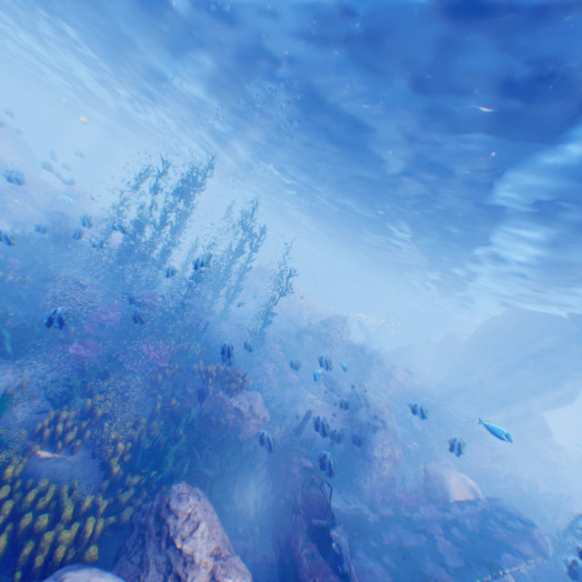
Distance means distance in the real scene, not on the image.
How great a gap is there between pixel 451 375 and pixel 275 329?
70.5 feet

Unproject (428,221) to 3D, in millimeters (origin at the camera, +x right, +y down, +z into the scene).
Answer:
(8870, -4479, 18734)

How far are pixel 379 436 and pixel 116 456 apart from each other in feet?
29.8

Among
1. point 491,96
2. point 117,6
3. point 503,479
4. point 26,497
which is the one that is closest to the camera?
point 26,497

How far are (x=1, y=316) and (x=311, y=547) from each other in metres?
10.6

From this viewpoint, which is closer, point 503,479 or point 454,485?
point 454,485

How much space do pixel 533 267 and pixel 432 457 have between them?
12730 mm

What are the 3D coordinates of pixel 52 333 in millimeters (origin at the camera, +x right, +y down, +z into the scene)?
(-7831, 1387, 9547)

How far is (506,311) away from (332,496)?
92.6 feet

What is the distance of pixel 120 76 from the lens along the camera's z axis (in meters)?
21.2

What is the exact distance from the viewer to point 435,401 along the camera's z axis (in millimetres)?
21266

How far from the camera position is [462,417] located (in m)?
23.4

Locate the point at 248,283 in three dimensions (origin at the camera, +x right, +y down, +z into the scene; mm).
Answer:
(-4409, -806, 30344)

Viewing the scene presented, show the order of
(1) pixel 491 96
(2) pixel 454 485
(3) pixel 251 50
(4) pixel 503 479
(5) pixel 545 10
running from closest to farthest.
(5) pixel 545 10, (1) pixel 491 96, (2) pixel 454 485, (3) pixel 251 50, (4) pixel 503 479

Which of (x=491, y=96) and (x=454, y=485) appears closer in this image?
(x=491, y=96)

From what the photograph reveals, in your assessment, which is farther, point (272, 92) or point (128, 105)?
point (128, 105)

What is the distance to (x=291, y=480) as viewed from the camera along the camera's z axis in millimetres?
7102

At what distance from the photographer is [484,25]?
666 cm

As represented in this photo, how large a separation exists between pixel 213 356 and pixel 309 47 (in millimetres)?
12011

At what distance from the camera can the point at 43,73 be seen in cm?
3159

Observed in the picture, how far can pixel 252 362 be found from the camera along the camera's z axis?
15.6 meters

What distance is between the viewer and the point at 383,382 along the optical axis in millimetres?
20422

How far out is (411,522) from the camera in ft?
26.0
